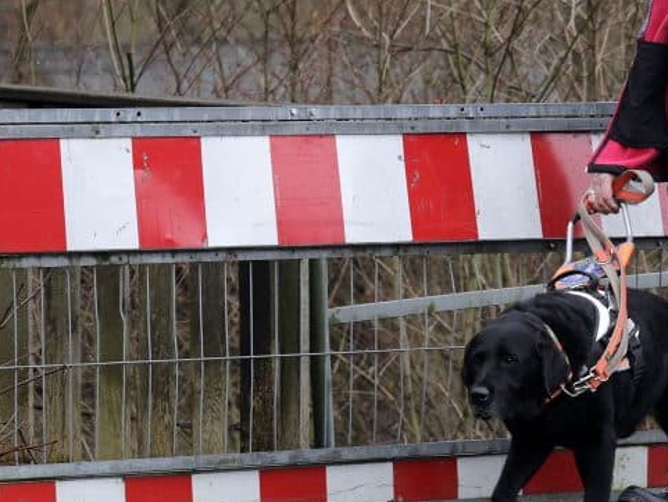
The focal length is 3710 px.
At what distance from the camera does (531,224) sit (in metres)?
11.6

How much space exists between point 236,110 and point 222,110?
138mm

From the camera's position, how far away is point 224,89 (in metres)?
19.1

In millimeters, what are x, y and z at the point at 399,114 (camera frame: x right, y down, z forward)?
(200, -417, 11368)

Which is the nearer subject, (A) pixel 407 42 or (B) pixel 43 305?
(B) pixel 43 305

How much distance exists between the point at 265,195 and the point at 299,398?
1966 millimetres

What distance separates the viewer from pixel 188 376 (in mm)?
13237

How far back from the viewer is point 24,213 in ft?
34.9

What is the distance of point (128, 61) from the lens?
59.7 ft

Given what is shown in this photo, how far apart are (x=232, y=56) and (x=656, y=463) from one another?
804cm

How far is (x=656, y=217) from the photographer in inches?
474

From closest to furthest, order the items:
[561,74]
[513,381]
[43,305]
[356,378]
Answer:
[513,381] → [43,305] → [356,378] → [561,74]

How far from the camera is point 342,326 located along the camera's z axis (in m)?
16.0

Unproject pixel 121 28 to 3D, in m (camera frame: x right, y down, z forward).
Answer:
(-1.12, -1.18, 19.66)

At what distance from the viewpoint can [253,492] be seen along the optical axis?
36.3ft

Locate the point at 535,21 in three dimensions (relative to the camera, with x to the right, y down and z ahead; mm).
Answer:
(1010, -1150, 18611)

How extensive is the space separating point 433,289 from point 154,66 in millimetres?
3410

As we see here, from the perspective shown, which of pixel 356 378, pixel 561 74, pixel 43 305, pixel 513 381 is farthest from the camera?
pixel 561 74

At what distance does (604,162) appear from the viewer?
1063cm

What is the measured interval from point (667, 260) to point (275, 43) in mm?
4841

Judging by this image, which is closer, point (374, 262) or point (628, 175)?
point (628, 175)

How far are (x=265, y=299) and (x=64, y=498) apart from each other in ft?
11.0
